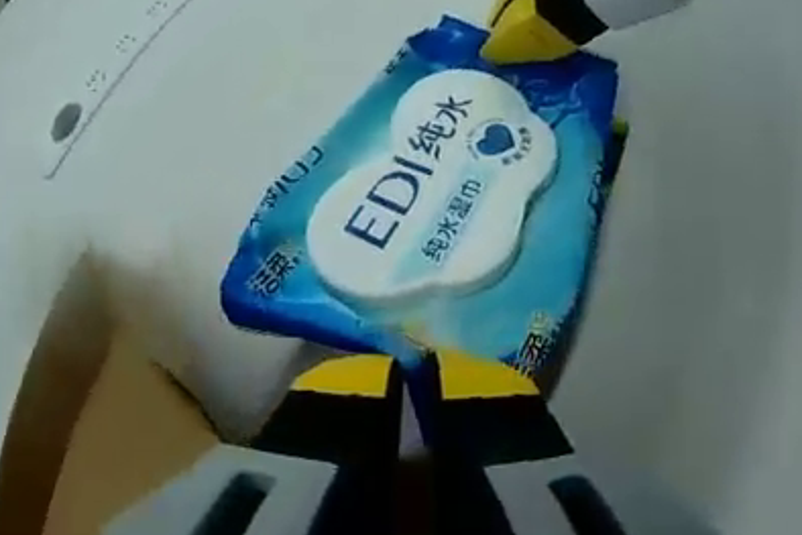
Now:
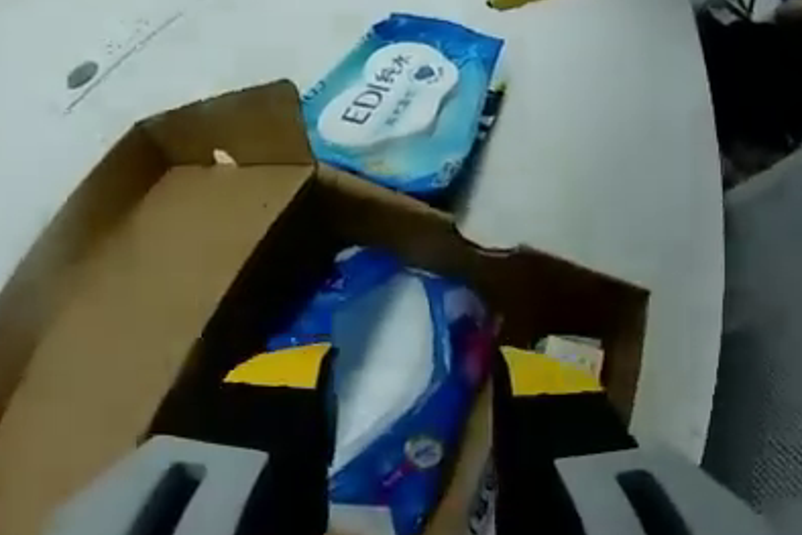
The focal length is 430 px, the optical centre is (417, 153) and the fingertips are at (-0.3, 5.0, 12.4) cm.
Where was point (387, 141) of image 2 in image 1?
[428, 292]
